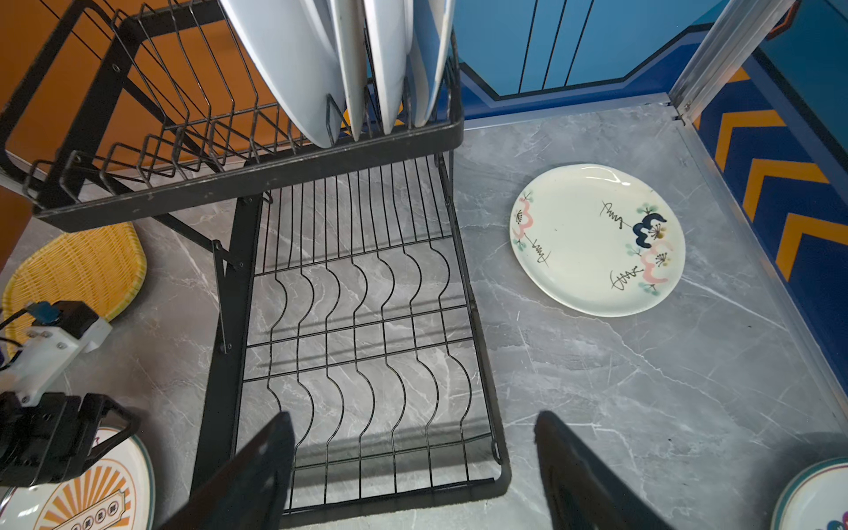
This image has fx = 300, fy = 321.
### Judging by the picture, is the white plate at (607, 271) right of the gripper or left of it?
A: right
B: left
A

### which way does the black dish rack at (349, 337) need to move to get to the white plate at (607, 271)? left or right?
A: left
B: right
B

